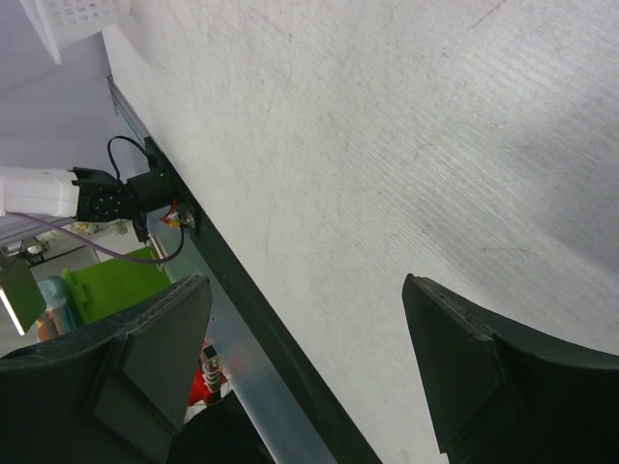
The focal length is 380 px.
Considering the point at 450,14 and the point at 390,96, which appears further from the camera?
the point at 390,96

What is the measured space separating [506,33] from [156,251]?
1.055 meters

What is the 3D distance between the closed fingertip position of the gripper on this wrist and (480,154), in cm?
9.6

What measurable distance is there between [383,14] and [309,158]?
0.115 meters

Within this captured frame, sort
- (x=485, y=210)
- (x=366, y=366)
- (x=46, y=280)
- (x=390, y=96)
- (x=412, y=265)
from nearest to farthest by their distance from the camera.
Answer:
(x=485, y=210) → (x=390, y=96) → (x=412, y=265) → (x=366, y=366) → (x=46, y=280)

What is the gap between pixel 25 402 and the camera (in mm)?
54

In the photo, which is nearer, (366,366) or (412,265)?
(412,265)

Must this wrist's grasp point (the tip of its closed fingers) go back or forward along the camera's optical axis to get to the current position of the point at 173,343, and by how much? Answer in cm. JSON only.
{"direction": "back", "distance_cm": 3.8}

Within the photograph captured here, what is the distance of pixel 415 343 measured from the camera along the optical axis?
13.6cm

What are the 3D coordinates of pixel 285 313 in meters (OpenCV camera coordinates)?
(-0.025, 0.095, 0.438)

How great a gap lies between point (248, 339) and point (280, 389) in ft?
0.313

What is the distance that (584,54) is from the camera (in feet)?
0.404

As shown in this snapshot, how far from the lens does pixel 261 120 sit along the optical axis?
0.314 metres

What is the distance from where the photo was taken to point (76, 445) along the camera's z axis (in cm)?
6.8

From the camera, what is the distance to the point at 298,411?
551 mm

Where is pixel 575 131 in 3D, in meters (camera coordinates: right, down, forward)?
(0.095, -0.035, 0.133)

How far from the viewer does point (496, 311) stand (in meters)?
0.191

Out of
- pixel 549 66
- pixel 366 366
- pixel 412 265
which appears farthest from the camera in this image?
pixel 366 366

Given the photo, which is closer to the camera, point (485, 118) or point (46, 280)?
point (485, 118)

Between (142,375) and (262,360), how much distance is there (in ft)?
1.786

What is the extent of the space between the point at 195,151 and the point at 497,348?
461 mm

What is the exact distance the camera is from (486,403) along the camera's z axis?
0.268 ft

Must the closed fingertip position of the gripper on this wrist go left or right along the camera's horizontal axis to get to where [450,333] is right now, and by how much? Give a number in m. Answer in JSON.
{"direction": "right", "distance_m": 0.042}

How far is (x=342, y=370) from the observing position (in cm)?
37.0

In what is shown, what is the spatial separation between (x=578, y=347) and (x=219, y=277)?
0.585m

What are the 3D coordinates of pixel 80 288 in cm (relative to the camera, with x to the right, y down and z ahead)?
(-76.3, 19.5, 127.0)

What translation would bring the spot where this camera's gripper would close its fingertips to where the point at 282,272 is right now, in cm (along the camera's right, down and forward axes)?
(-2.3, 2.4, 24.9)
